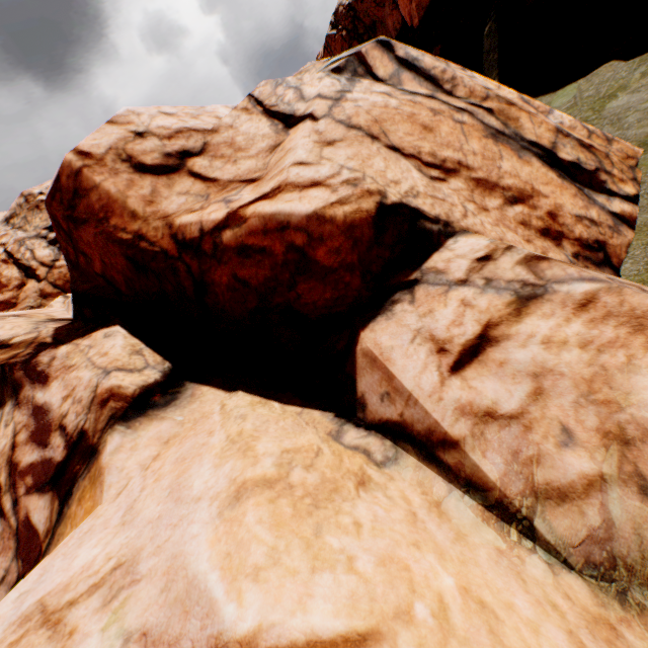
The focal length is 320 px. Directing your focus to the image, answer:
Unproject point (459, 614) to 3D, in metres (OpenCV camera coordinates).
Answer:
(0.93, 1.99, 2.22)

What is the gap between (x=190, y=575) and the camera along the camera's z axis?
7.93 ft

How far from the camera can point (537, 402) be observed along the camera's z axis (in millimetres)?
3244

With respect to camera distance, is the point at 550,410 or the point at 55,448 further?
the point at 55,448

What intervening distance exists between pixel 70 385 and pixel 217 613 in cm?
412

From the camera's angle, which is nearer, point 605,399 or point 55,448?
point 605,399

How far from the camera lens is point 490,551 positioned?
272 cm

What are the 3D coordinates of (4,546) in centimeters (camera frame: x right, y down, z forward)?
(-419, 292, 425)

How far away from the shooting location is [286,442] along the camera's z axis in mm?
3887

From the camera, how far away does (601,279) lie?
11.8ft

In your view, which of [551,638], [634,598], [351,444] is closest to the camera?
[551,638]

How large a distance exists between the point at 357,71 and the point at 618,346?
25.1 ft

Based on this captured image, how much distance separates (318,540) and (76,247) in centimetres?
653

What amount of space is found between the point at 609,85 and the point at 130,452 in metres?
18.0

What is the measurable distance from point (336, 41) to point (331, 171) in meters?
56.3

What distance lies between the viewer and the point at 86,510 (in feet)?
12.1

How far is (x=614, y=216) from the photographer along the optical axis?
7.30m

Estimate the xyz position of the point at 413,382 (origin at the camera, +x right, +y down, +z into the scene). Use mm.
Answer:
(1087, 706, 3930)

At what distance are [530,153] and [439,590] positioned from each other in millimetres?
8552

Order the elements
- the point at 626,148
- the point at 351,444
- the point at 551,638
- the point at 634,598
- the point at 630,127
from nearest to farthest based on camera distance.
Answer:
1. the point at 551,638
2. the point at 634,598
3. the point at 351,444
4. the point at 626,148
5. the point at 630,127

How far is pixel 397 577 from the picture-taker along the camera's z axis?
2410mm

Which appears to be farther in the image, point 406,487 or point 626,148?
point 626,148

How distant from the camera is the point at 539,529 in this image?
9.20ft
